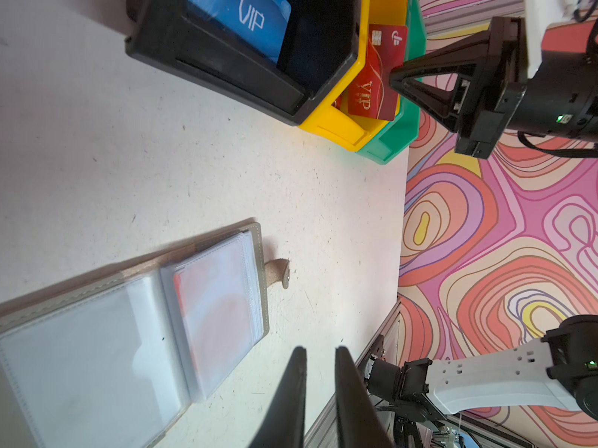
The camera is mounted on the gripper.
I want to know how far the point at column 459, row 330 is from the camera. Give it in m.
It's about 0.670m away.
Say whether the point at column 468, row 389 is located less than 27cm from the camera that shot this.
No.
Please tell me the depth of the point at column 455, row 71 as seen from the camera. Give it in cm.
19.3cm from the camera.
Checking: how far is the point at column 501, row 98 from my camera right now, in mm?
The point at column 501, row 98 sits about 165mm away.
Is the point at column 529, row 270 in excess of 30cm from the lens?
Yes.
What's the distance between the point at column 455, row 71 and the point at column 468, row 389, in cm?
About 40.6cm.
